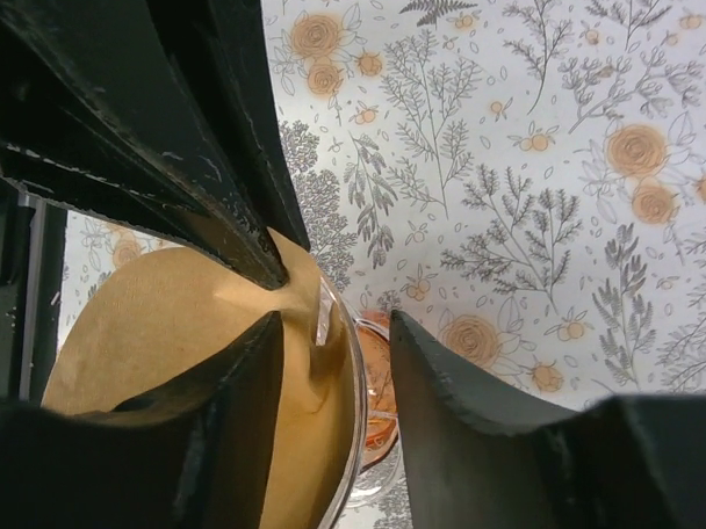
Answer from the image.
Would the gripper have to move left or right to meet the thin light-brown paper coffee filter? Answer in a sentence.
Horizontally, the thin light-brown paper coffee filter is offset from the gripper to the left.
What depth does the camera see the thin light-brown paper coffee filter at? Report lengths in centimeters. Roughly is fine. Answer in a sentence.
Seen from the camera, the thin light-brown paper coffee filter lies at a depth of 15 centimetres.
